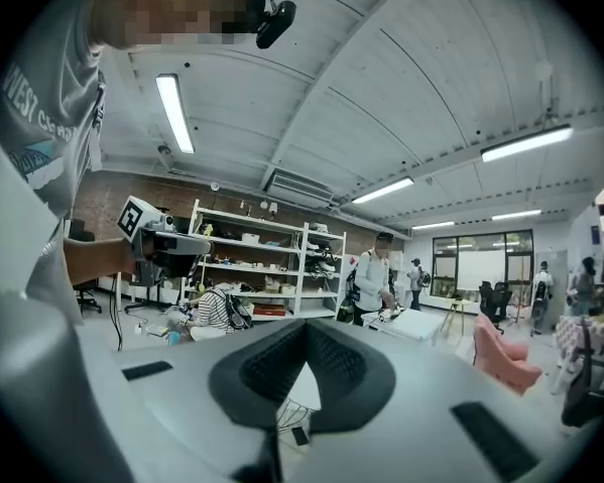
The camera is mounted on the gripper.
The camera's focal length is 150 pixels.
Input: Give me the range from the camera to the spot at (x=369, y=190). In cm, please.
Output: 276.3
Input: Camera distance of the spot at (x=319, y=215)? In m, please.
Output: 3.737
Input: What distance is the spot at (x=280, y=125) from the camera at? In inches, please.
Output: 63.8
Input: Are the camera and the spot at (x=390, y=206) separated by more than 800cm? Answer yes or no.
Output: no
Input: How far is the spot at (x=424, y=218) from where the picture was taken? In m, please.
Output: 3.344
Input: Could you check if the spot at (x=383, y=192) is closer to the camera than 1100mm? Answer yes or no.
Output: no
